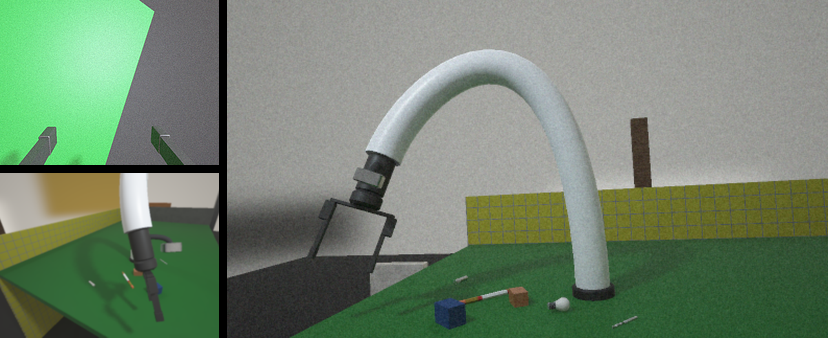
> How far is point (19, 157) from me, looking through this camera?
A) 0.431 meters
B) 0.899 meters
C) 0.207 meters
C
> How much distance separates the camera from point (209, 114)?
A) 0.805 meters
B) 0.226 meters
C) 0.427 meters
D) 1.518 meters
D
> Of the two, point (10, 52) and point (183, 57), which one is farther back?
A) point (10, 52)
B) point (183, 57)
B
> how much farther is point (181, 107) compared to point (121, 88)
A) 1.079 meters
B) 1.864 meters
A
